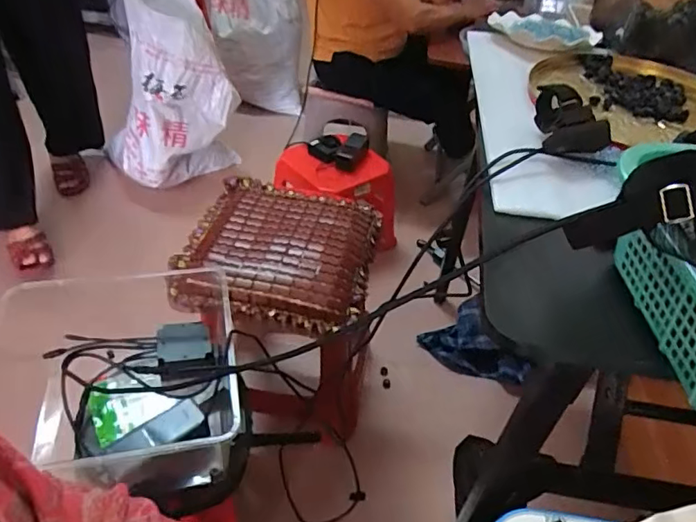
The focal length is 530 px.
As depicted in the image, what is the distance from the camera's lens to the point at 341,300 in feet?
2.835

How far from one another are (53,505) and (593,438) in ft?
1.631

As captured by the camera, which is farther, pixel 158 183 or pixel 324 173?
pixel 158 183

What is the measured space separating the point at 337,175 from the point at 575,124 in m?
0.927

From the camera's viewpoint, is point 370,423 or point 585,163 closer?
point 585,163

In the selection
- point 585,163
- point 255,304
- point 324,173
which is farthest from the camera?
point 324,173

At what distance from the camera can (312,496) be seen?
44.83 inches

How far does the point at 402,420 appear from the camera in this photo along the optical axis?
1.255 meters

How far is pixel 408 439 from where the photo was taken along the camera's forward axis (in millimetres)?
1237

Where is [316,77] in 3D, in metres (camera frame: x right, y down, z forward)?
(-0.105, -0.607, 1.763)

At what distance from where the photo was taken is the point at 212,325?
2.897 ft

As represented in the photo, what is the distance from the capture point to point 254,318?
2.792 ft

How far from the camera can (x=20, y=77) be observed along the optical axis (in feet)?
5.965

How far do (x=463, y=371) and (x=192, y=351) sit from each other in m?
0.741

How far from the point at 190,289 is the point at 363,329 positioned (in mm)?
285

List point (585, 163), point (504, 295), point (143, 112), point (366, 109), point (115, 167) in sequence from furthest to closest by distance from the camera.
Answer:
1. point (115, 167)
2. point (366, 109)
3. point (143, 112)
4. point (585, 163)
5. point (504, 295)

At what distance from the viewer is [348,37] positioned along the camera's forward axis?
159.1 cm

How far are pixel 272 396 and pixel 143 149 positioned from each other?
38.66 inches

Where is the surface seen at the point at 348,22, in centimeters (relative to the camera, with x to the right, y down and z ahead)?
(0.3, -69.1, 153.7)

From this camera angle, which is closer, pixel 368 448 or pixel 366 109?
pixel 368 448

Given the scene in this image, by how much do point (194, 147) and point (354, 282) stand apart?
117.4 cm

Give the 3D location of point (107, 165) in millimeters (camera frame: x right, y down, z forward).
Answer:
(-902, -358, 2035)

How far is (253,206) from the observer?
39.31 inches
